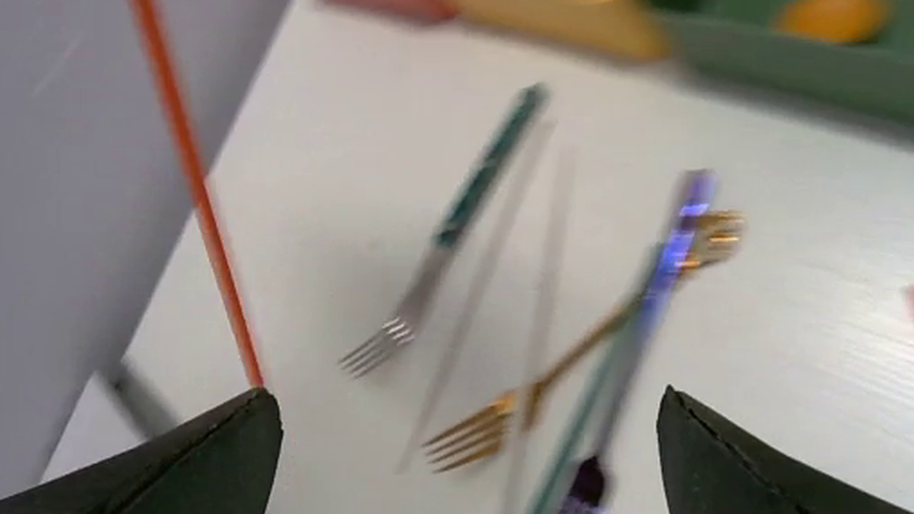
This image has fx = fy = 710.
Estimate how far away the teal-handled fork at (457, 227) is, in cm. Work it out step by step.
Physical span ≈ 21.9 cm
Opposite edges: (359, 376), (547, 94)
Apparent span = √((547 − 359)² + (376 − 94)²) = 339 px
Depth = focal length × physical span / apparent span = 710 × 21.9 / 339 = 45.9 cm
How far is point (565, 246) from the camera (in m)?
0.404
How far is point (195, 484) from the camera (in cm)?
10.7
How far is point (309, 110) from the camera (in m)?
0.584
